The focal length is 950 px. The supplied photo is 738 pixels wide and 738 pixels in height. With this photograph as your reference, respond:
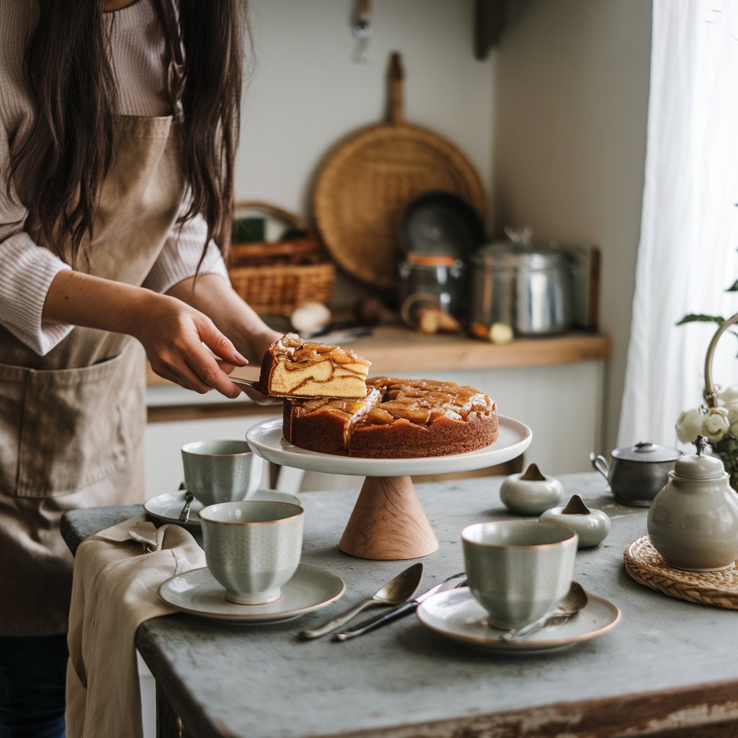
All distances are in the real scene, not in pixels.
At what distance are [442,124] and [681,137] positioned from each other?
107 centimetres

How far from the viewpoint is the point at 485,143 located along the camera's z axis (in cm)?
312

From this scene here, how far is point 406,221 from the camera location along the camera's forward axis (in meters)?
2.93

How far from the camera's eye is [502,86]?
3037mm

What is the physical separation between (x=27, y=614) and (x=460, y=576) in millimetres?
781

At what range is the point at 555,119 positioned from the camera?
2.75m

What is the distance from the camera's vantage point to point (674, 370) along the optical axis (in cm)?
218

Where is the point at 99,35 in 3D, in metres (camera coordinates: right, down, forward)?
(-0.37, -0.45, 1.29)

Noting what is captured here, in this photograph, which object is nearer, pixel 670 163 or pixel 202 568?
pixel 202 568

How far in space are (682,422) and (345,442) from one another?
19.8 inches

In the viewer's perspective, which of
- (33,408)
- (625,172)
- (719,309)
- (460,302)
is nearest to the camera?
(33,408)

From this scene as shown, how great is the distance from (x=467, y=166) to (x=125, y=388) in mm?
1738

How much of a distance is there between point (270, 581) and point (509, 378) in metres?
1.73

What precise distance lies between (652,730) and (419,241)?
2285mm

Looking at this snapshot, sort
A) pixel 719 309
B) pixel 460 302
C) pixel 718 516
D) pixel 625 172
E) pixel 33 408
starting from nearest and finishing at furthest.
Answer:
pixel 718 516, pixel 33 408, pixel 719 309, pixel 625 172, pixel 460 302

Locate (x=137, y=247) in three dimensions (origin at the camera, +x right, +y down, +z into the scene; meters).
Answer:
(-0.36, -0.19, 1.49)

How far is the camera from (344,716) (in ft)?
2.39

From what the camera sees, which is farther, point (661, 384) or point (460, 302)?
point (460, 302)

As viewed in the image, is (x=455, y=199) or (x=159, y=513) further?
(x=455, y=199)

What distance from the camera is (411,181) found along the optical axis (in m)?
3.00

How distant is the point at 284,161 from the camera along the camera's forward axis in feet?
9.62

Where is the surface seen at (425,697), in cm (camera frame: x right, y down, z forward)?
(5, 26, 76)

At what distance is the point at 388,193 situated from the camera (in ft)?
9.77
